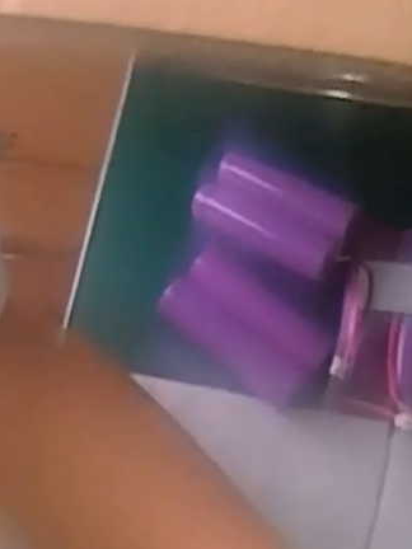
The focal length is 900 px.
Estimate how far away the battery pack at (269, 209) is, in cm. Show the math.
Edge pixels: (196, 189), (339, 258)
Real size ≈ 6.3 cm
Size in the image = √((339 − 196)² + (258 − 189)²) = 159 px
Distance = focal length × real size ÷ size in the image = 900 × 6.3 ÷ 159 = 35.7 cm
